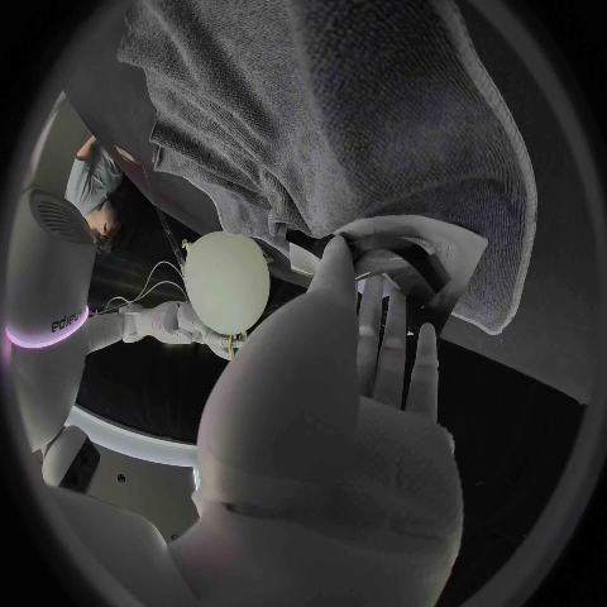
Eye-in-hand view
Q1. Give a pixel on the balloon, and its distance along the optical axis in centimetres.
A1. 228,280, 27.2 cm

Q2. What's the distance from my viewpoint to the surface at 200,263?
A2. Approx. 25.9 cm

